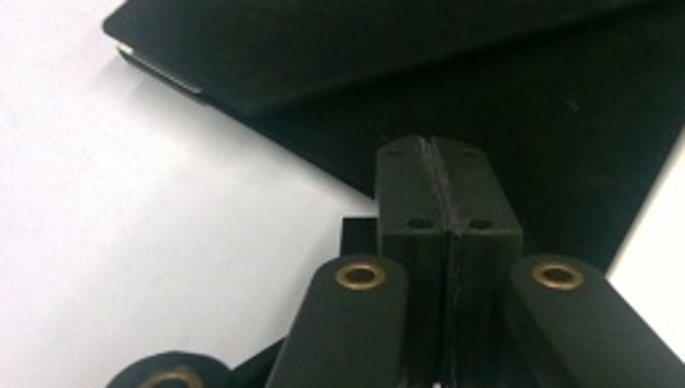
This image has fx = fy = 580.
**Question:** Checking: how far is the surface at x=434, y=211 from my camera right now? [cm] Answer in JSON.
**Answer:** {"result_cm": 8.5}

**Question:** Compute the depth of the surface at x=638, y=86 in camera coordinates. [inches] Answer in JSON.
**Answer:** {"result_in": 4.9}

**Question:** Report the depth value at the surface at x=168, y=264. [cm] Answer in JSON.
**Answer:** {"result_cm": 12.9}

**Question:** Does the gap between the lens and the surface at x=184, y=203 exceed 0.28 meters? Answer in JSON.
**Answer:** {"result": false}

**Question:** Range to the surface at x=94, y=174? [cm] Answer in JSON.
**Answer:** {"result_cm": 14.3}

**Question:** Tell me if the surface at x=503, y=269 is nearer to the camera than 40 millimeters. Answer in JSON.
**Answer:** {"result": false}

